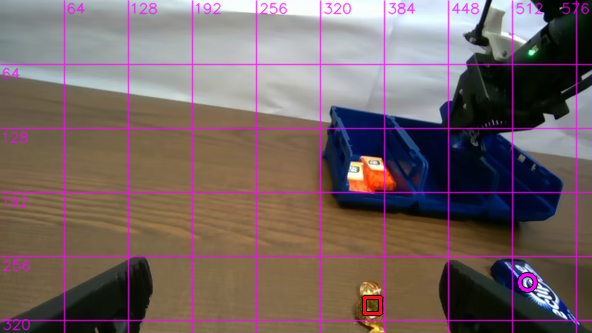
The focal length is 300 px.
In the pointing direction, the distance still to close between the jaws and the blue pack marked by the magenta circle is 6.4 inches.
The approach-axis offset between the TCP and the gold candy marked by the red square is 4.6 inches.
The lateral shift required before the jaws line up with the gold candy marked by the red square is 2.6 inches right.
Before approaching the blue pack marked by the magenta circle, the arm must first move 9.2 inches right and 6.6 inches down.
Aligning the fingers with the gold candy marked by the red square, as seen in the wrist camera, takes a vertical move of 6.1 inches down.
